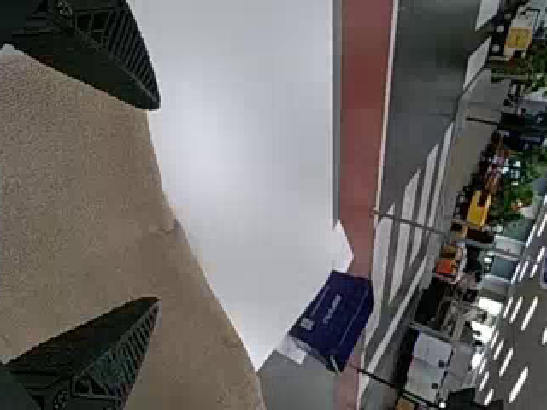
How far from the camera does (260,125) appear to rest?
0.489 meters

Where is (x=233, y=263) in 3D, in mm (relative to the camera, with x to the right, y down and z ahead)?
(-55, 83, 532)

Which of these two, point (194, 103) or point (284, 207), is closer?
point (194, 103)

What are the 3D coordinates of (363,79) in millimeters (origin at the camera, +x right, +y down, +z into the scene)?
(736, -1028, 2963)

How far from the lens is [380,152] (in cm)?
356.1

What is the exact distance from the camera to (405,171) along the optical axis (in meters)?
4.440

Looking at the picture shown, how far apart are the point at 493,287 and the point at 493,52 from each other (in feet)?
21.828

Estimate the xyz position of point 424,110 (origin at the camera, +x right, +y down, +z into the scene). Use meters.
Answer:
(1.880, -1.180, 4.433)

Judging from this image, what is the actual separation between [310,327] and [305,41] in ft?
6.515

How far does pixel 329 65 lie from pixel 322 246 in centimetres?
35.5

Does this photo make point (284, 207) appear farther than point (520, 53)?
No

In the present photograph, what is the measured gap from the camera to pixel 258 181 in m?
0.521

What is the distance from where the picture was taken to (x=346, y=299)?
7.384 ft

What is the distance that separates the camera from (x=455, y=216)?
8.777m

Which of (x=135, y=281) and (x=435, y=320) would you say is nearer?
(x=135, y=281)

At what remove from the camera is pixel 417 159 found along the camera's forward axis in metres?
4.753

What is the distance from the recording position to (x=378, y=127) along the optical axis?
338.0 centimetres

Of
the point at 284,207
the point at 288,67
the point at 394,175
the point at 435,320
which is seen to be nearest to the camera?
the point at 288,67

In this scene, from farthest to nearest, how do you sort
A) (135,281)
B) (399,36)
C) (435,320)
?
(435,320)
(399,36)
(135,281)

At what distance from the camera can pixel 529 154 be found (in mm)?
10613

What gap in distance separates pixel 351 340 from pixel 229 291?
1966 mm

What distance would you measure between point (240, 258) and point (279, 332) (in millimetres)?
243

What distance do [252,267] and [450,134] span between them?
6.384 metres
